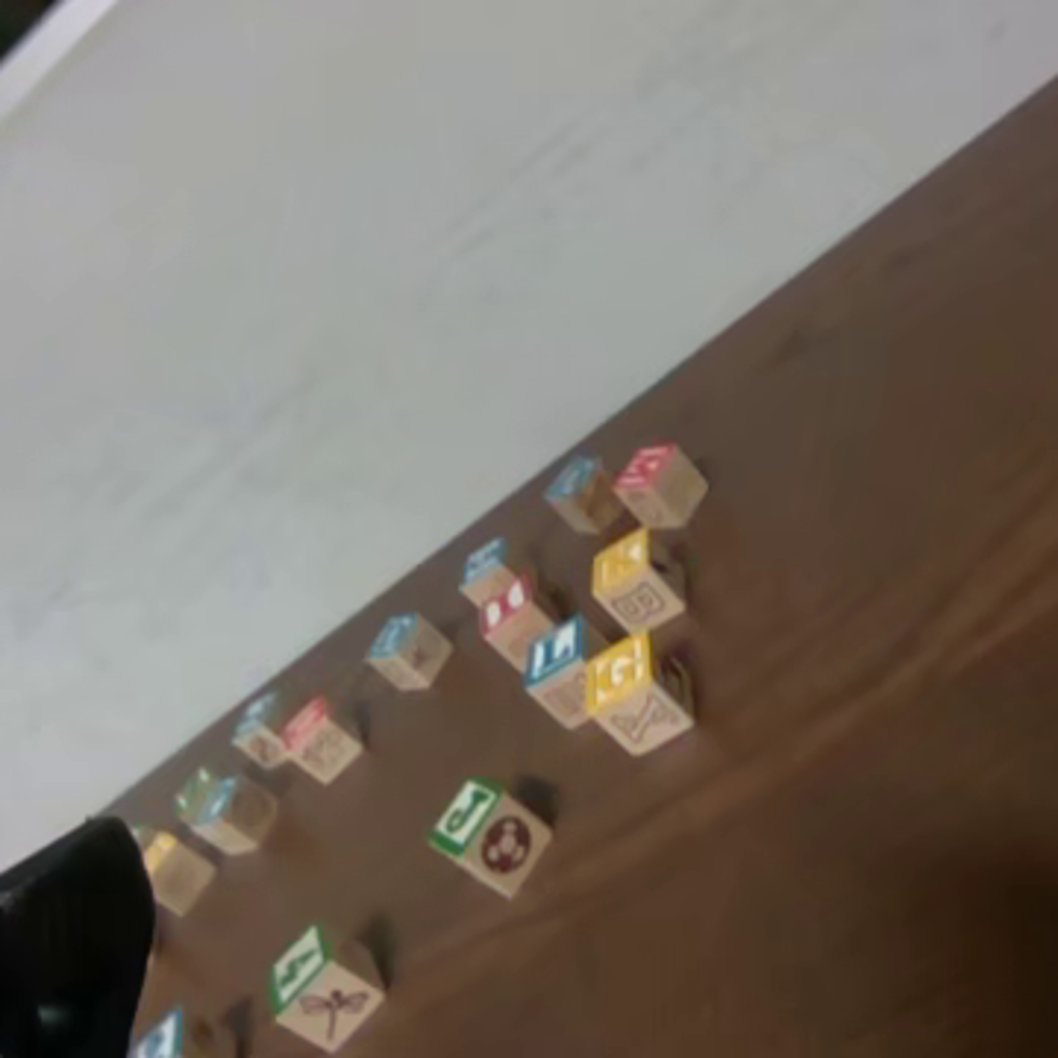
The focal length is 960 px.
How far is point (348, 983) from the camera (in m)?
0.358
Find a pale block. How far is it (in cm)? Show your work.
Pixel: (492, 836)
Edges: (449, 805), (536, 866)
Span in pixels = √((536 − 449)² + (866 − 805)²) = 106 px
Physical span ≈ 4.0 cm
Depth = focal length × physical span ÷ span in pixels = 960 × 4.0 ÷ 106 = 36.2 cm
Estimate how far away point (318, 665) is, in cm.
64.2
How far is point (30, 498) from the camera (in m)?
0.602
